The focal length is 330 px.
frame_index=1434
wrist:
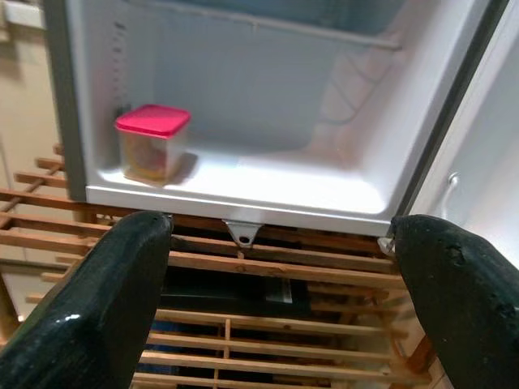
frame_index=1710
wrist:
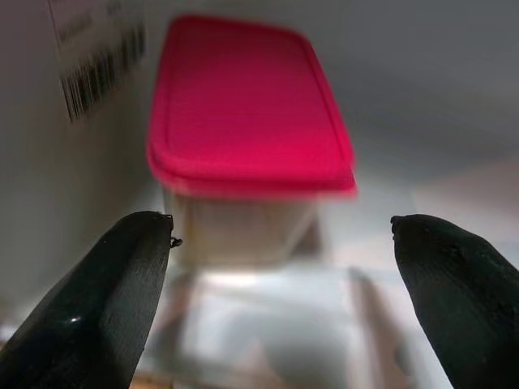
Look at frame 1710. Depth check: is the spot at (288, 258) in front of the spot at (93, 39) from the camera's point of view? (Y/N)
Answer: N.
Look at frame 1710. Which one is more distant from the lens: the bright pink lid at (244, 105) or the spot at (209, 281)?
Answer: The spot at (209, 281).
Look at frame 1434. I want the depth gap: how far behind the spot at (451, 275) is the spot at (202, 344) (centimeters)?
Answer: 40.4 centimeters.
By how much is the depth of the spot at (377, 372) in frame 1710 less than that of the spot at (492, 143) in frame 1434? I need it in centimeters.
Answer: 13.9 centimeters.
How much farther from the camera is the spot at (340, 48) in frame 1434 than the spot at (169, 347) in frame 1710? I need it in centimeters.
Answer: 37.0 centimeters.
